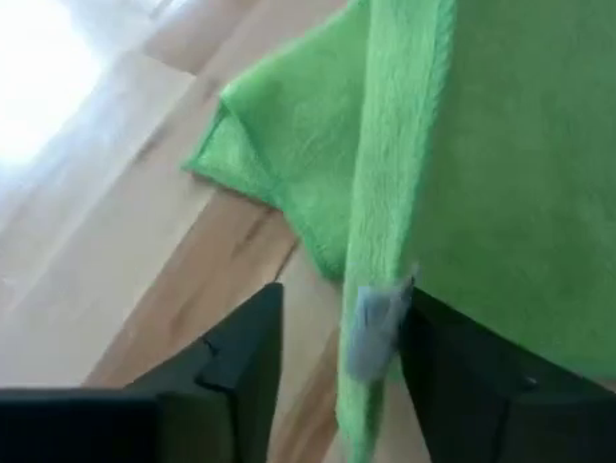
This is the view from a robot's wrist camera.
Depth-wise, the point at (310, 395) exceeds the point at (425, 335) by 2.4 in.
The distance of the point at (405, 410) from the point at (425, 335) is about 2.7 in.
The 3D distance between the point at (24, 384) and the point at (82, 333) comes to 1.0 in.
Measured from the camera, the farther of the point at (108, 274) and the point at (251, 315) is the point at (108, 274).
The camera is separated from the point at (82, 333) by 6.3 in.
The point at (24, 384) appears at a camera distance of 6.1 in.
